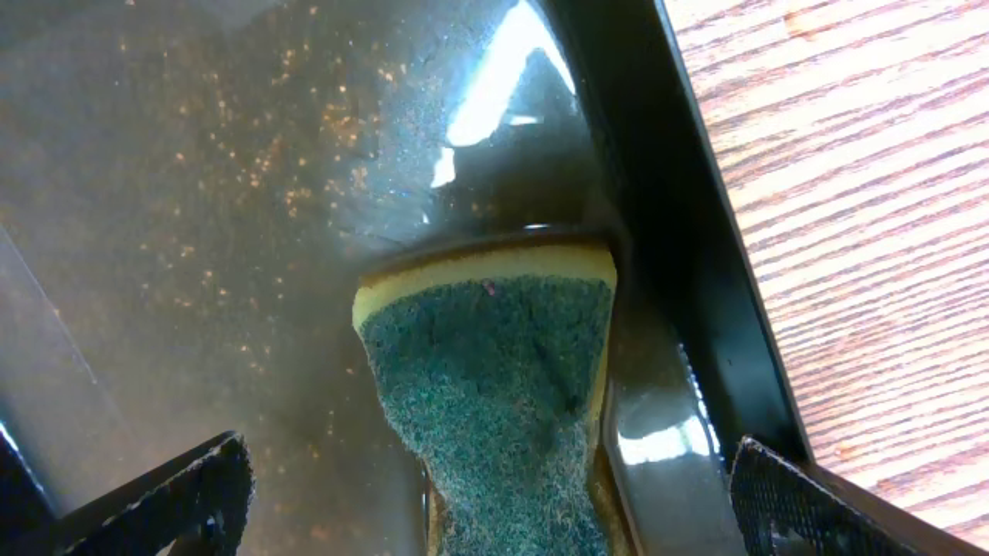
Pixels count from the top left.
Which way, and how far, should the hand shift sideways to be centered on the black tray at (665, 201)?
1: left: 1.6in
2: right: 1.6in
2: right: 1.6in
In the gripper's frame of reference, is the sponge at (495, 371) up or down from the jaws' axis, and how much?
Up: 0.6in
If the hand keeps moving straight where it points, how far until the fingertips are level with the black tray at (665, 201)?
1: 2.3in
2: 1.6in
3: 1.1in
2: 1.6in
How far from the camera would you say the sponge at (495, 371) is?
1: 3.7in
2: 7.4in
1: 3.7in
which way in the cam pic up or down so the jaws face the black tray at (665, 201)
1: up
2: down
1: up
